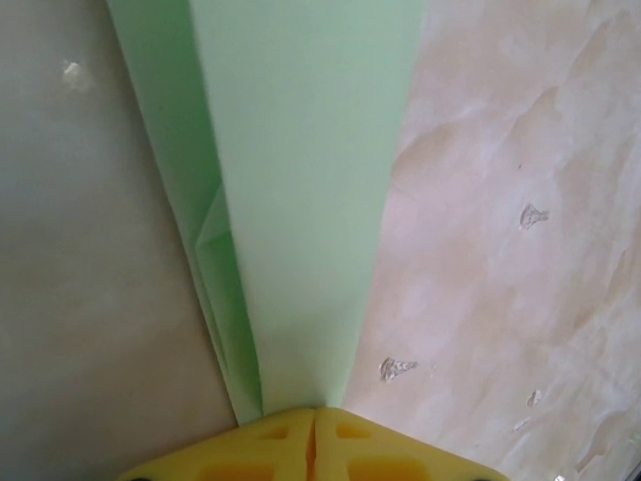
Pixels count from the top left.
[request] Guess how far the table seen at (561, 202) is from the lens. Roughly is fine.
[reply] 13 centimeters
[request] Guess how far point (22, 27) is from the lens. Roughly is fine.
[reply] 5 centimeters
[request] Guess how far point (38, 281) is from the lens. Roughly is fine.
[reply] 5 centimeters
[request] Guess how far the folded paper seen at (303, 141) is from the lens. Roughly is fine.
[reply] 6 centimeters
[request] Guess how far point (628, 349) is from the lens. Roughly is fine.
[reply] 21 centimeters
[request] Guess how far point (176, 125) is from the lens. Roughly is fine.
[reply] 6 centimeters
